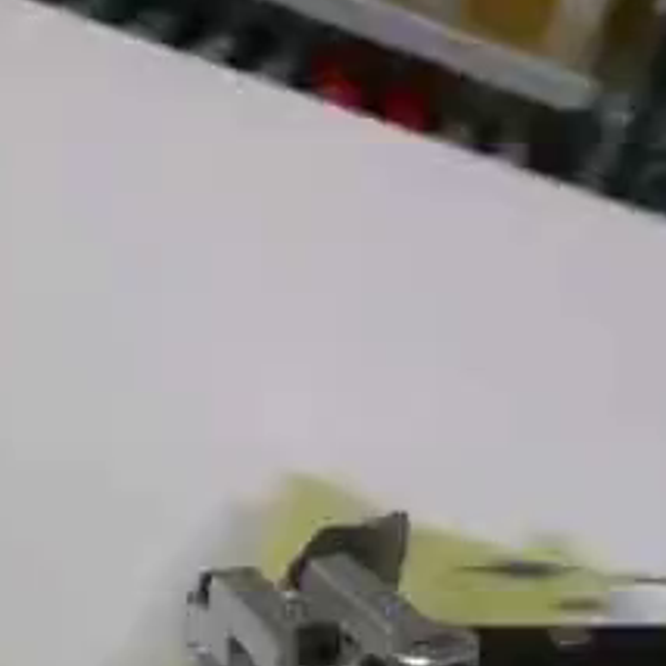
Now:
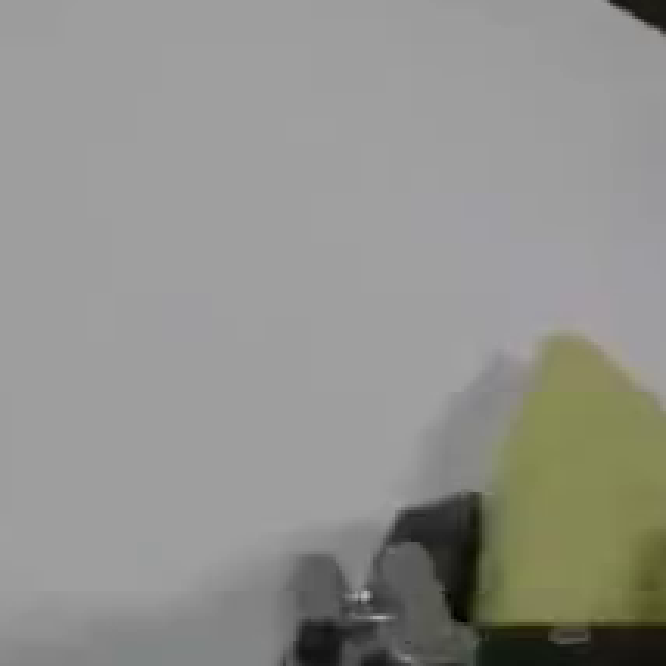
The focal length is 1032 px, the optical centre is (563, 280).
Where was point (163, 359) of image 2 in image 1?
out of view
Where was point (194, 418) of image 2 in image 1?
out of view
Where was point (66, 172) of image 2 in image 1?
out of view
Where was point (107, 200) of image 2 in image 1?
out of view
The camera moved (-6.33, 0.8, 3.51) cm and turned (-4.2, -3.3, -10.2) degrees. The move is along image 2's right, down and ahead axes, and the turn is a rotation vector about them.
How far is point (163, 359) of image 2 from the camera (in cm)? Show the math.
Match in image 1: out of view, so can't triangulate
Depth ≈ 22.2 cm
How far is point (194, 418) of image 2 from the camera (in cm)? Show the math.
Match in image 1: out of view, so can't triangulate
Depth ≈ 21.5 cm
